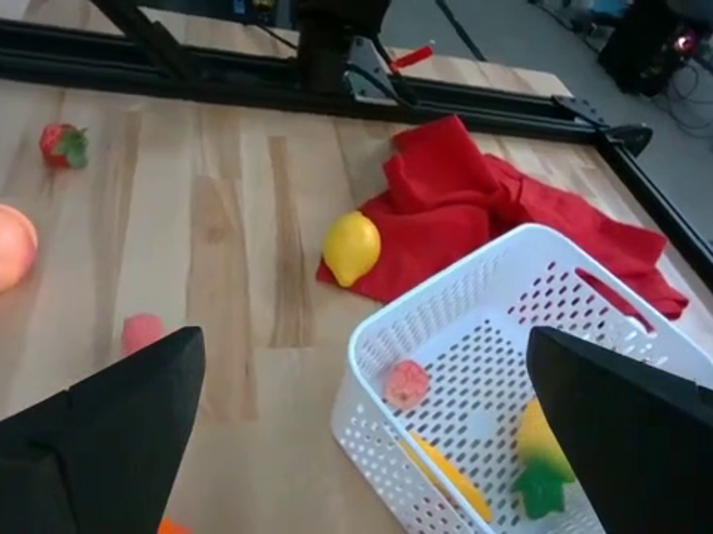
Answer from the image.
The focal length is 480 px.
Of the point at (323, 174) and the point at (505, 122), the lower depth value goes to the point at (323, 174).
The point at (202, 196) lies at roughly 15 inches from the camera.
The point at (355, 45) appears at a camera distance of 19 inches.
